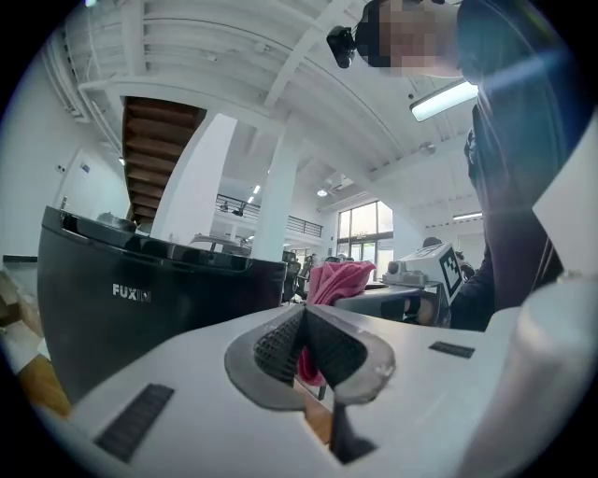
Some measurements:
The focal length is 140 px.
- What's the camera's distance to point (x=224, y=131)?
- 6.1 ft
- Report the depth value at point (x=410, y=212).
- 10.3 ft
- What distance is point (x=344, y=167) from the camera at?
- 6.2 ft
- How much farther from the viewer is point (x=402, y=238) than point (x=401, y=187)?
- 7.2 ft
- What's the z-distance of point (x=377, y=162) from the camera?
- 6.5 ft
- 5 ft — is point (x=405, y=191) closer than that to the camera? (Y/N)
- N
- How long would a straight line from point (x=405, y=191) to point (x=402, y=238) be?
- 9.2 ft
